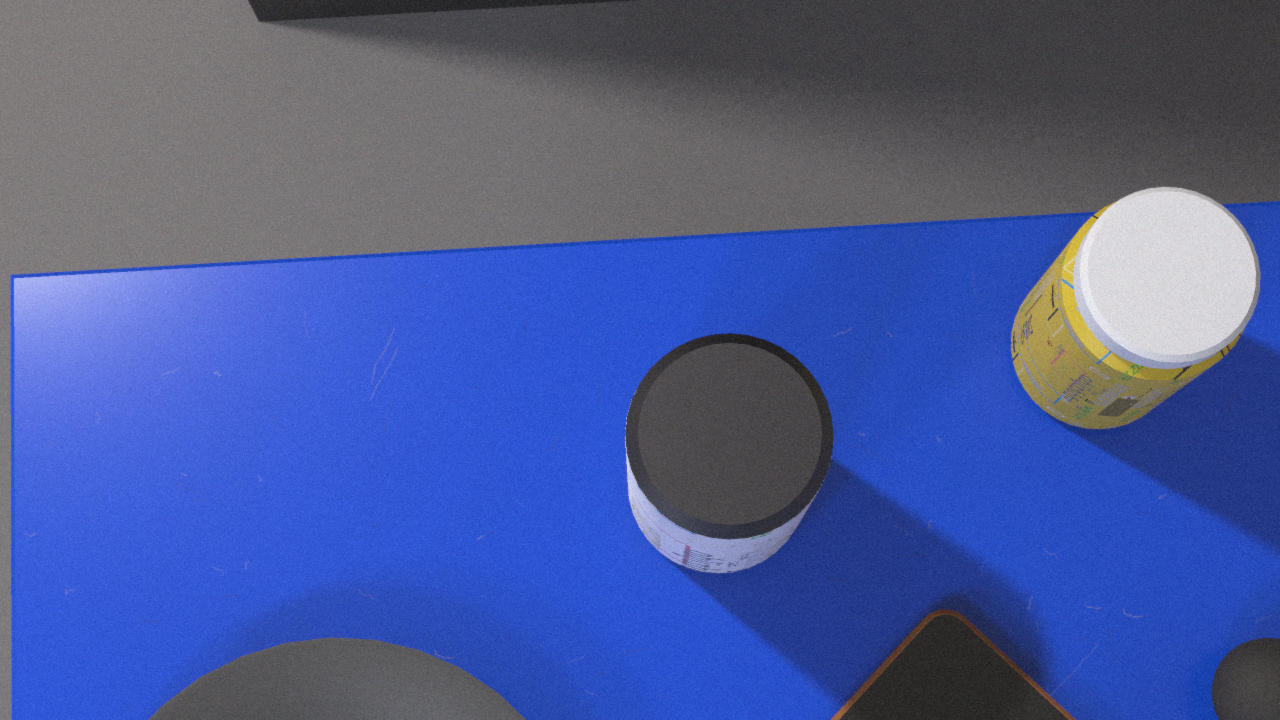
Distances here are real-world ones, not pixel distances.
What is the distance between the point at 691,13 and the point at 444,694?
2.724 feet

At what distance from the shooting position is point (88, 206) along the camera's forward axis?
1473 mm

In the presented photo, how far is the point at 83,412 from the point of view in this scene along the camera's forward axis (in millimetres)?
798

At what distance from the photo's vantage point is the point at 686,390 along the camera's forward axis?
2.216 feet

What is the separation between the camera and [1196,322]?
0.677m

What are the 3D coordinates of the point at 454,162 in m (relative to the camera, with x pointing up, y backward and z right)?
(0.137, -1.479, -0.128)

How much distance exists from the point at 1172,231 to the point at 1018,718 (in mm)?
193

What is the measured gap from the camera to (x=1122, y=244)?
2.237 feet

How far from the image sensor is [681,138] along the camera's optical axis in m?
1.482

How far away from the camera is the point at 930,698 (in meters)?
0.769

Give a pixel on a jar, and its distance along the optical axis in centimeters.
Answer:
(1135,307), 67.8 centimeters

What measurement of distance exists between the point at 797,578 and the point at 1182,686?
0.476ft

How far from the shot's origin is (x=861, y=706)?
76.9cm

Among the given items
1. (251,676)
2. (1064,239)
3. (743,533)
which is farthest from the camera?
(1064,239)

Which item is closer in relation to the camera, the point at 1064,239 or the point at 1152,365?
the point at 1152,365

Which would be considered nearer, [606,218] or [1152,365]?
[1152,365]

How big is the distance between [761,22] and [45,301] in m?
0.787

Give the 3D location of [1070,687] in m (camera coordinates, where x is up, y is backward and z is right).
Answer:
(-0.119, -0.778, 0.157)
